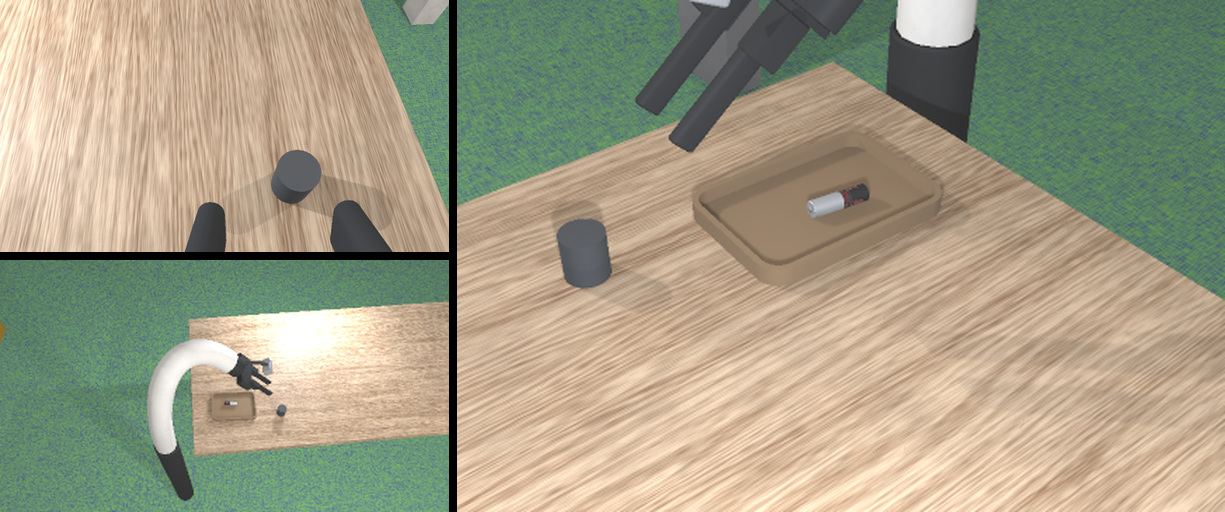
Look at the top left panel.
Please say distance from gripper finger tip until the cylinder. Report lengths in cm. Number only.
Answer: 10.5
